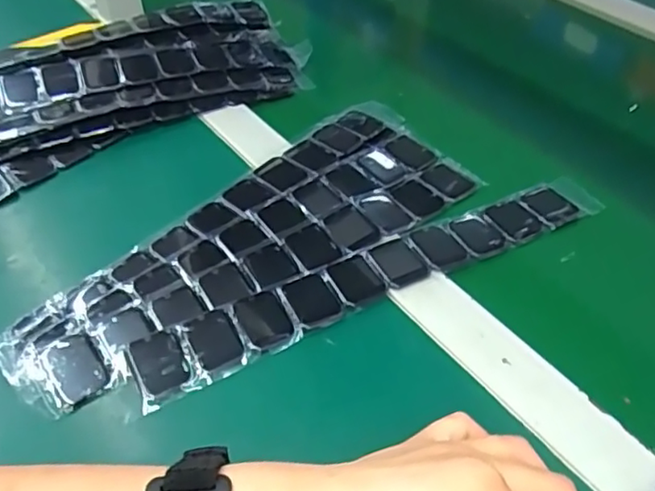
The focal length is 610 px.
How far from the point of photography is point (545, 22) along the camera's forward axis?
1.552m

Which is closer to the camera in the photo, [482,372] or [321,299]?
[482,372]

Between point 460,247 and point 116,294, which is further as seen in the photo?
point 460,247

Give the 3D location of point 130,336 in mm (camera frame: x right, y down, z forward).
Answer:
(-118, 54, 367)

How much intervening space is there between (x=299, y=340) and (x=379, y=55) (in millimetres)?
1384

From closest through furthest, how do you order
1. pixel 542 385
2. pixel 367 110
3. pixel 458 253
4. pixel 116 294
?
1. pixel 542 385
2. pixel 116 294
3. pixel 458 253
4. pixel 367 110

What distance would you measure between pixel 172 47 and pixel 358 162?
0.736ft

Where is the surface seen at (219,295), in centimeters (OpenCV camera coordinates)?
(-6.9, 3.2, 38.8)

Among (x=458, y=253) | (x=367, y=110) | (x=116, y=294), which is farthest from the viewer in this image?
(x=367, y=110)

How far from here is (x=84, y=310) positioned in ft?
1.235

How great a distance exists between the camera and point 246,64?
57.6 centimetres

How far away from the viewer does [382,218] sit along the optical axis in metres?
0.444

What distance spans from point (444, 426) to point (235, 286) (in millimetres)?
158

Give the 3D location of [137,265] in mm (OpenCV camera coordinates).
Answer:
(-126, 13, 405)

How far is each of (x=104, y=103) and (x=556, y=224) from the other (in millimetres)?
378

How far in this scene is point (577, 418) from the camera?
0.332m

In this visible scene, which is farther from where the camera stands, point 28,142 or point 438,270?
point 28,142

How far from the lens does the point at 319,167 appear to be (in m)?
0.478

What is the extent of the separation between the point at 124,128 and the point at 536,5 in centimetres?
133.3

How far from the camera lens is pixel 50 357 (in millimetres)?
353

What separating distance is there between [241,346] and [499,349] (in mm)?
154

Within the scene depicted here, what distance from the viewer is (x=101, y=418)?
34.0 centimetres

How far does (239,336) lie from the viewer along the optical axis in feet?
1.218
